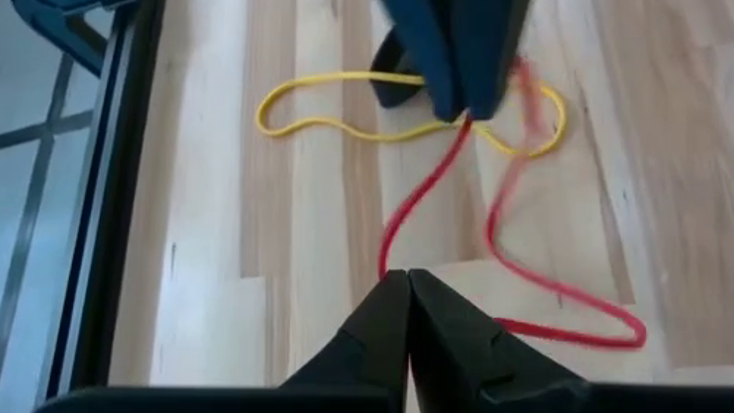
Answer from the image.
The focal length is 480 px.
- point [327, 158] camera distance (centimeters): 23
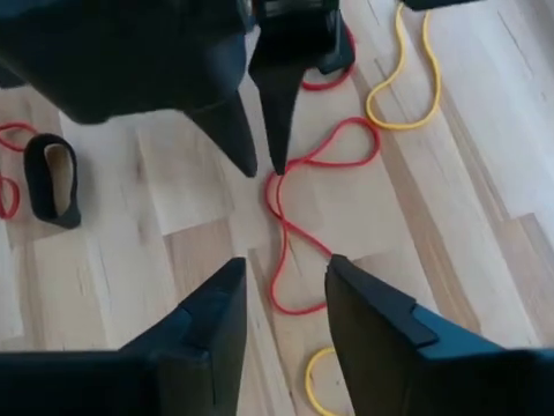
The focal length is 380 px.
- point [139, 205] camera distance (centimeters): 21
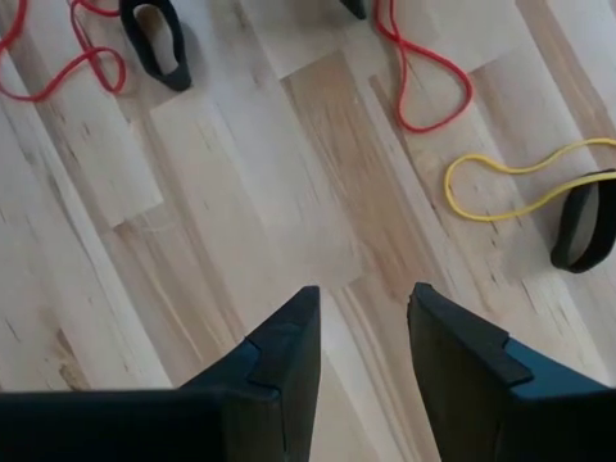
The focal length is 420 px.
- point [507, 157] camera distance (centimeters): 22
